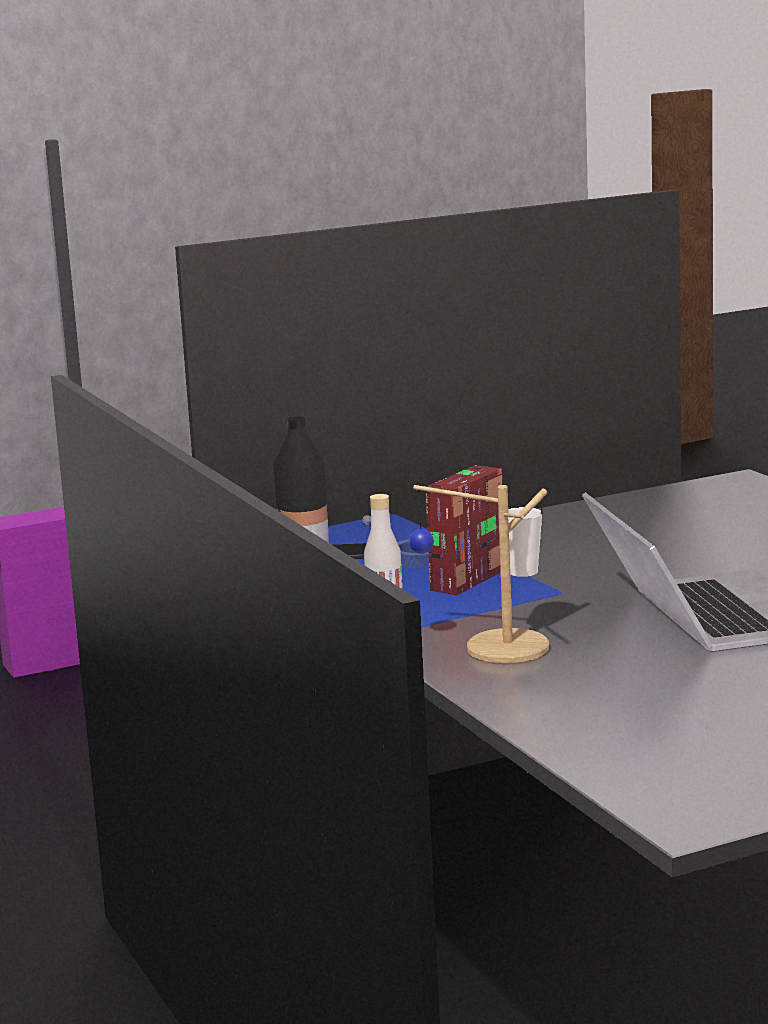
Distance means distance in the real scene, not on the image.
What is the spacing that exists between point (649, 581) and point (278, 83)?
3834mm

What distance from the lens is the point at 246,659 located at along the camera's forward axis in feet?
8.505

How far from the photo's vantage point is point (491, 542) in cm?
337.4

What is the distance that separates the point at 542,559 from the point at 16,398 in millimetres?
2718

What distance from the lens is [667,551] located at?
137.13 inches

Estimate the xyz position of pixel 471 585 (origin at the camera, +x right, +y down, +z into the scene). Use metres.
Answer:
(0.153, 0.128, 3.338)

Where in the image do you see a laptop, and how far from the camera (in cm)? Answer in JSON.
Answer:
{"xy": [711, 597], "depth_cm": 319.1}

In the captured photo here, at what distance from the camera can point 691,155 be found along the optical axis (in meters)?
6.478

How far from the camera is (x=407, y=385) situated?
12.823ft

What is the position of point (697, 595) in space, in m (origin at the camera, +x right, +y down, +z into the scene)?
(0.526, 0.140, 3.204)

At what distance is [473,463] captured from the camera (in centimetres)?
401.8

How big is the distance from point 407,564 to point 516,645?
495mm

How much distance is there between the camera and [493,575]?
3.393 meters

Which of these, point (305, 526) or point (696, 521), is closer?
point (305, 526)

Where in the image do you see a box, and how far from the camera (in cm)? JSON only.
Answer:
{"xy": [464, 530], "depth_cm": 329.7}

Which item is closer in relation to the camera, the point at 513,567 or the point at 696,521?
the point at 513,567

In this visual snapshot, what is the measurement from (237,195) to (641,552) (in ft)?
12.182

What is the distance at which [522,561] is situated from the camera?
304.5 centimetres

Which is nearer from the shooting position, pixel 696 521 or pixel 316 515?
pixel 316 515
